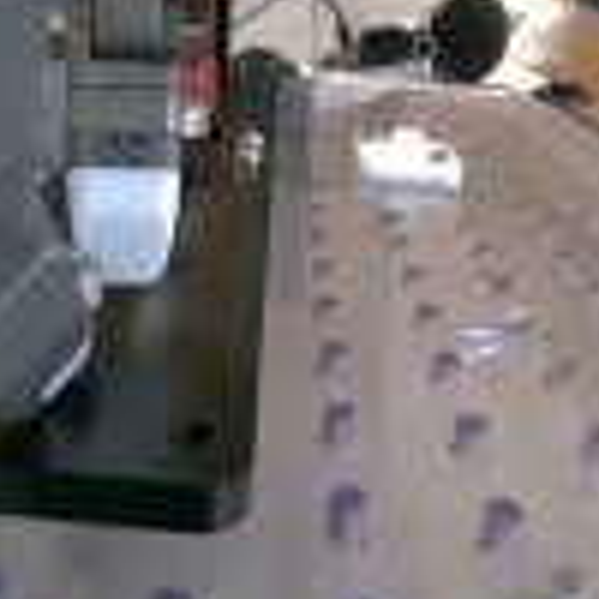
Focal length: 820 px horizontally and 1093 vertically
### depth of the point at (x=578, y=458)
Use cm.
15.2

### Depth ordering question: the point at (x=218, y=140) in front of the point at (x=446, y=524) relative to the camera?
No.

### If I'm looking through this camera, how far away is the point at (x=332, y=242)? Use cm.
24.4

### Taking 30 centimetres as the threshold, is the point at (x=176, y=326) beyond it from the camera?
No.

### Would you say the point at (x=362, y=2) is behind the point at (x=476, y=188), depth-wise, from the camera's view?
Yes.

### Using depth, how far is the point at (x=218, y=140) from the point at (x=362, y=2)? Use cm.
95.7

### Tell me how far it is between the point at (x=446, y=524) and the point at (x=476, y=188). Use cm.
20.1

